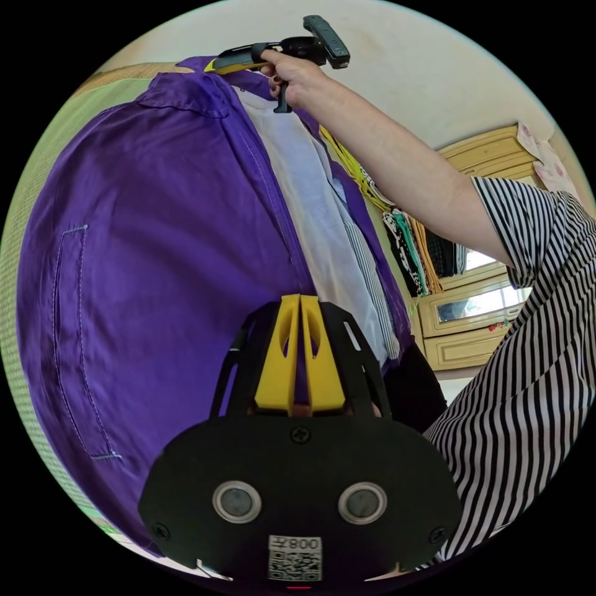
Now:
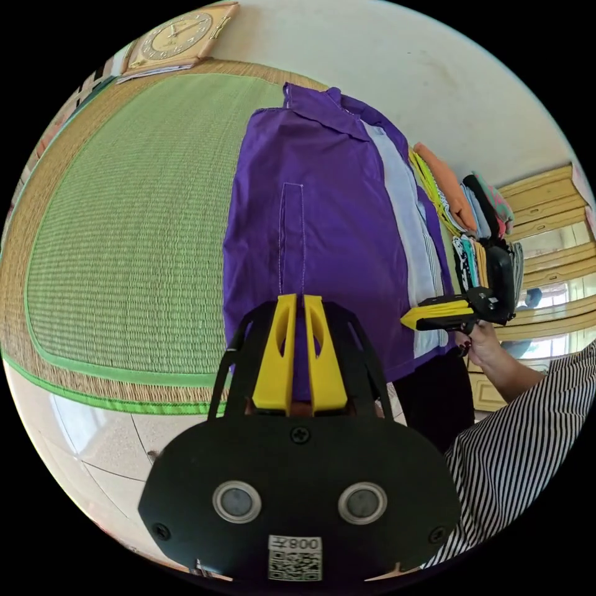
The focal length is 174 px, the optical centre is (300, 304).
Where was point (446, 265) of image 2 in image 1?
[380, 251]
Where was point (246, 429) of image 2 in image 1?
on the gripper
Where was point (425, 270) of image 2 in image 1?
[354, 276]
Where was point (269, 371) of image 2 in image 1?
moved
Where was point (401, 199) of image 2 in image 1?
[305, 179]
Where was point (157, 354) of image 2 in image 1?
out of view
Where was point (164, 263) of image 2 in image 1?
out of view
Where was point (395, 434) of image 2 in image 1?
on the gripper
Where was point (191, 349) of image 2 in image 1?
out of view
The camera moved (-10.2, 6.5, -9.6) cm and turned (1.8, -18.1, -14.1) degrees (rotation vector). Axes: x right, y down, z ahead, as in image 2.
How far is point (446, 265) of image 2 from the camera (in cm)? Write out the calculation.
Match in image 1: (380, 251)
Lens distortion: too large to triangulate
Estimated depth ~ 37.2 cm
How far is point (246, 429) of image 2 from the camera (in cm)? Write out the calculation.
Match in image 1: it moves with the camera, so can't triangulate
Estimated depth ~ 4.8 cm
